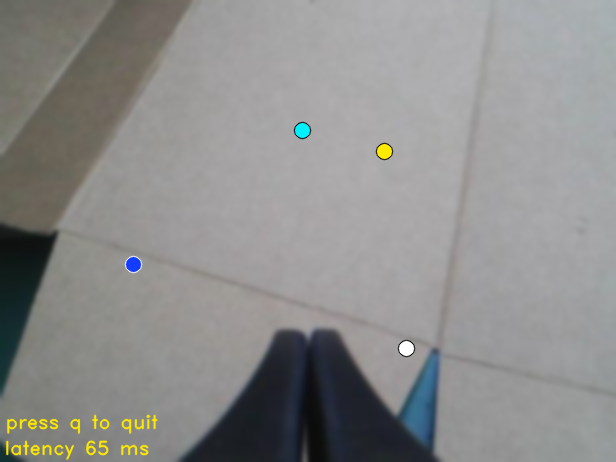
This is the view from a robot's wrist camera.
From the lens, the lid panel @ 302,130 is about 34.3 centimetres away.
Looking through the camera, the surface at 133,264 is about 29.5 centimetres away.
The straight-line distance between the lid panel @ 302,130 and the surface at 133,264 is 12.5 centimetres.
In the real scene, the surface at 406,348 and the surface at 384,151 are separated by 11.9 centimetres, point to point.
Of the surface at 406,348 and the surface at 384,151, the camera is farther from the surface at 384,151.
